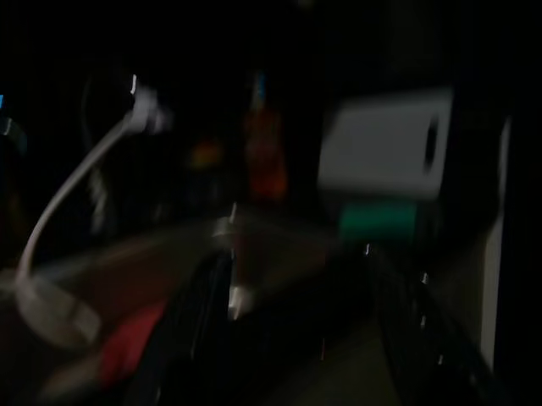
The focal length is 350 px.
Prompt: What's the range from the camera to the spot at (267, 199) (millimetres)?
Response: 763 mm

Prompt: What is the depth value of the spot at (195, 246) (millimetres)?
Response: 696 mm

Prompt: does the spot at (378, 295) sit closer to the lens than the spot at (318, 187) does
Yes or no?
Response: yes

